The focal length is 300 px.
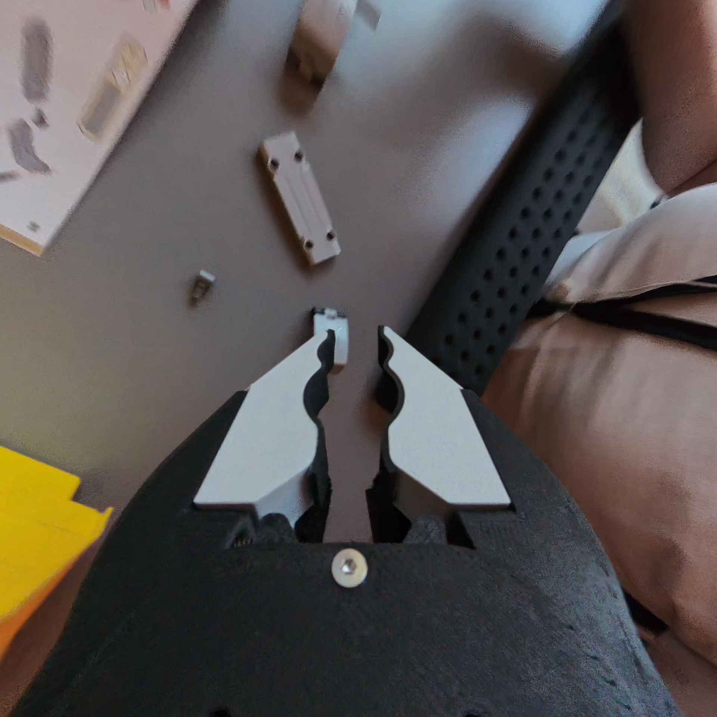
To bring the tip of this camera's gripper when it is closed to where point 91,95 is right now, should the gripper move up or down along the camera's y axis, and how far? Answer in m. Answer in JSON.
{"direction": "up", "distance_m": 0.108}

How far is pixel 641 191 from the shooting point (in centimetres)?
50.5

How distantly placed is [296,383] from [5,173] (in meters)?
0.17

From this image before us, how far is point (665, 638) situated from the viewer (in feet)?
0.65

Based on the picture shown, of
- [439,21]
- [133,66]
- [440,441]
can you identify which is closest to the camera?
[440,441]

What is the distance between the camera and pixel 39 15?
5.00 inches

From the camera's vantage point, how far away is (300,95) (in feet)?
0.60

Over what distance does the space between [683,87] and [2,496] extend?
1.762 feet

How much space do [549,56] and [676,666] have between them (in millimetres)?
464

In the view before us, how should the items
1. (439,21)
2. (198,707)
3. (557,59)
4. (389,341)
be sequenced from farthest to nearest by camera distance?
(557,59) > (439,21) > (389,341) > (198,707)

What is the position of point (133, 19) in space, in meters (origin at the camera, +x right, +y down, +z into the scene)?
(-0.102, -0.154, 0.136)

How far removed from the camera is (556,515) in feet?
0.20

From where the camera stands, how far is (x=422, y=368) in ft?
0.34

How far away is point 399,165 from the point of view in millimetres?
221

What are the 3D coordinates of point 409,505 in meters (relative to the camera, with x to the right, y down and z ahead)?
(0.012, 0.035, 0.071)

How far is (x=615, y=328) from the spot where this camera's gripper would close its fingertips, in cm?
22.9

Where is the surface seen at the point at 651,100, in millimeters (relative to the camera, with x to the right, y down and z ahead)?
(275, -242, 282)

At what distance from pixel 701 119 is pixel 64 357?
0.53m

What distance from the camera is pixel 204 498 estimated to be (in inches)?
2.55

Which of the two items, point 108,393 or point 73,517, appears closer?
point 73,517

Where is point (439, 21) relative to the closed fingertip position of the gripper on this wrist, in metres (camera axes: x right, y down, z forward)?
(0.058, -0.226, 0.062)

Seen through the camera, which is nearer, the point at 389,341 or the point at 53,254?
the point at 389,341

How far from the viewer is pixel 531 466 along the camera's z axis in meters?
0.07

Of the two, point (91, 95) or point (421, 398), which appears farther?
point (91, 95)

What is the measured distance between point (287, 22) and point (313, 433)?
236 mm

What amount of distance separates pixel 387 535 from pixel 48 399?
0.25 meters

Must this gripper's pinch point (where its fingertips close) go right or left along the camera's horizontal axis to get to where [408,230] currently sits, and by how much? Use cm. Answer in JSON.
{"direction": "right", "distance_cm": 3.9}
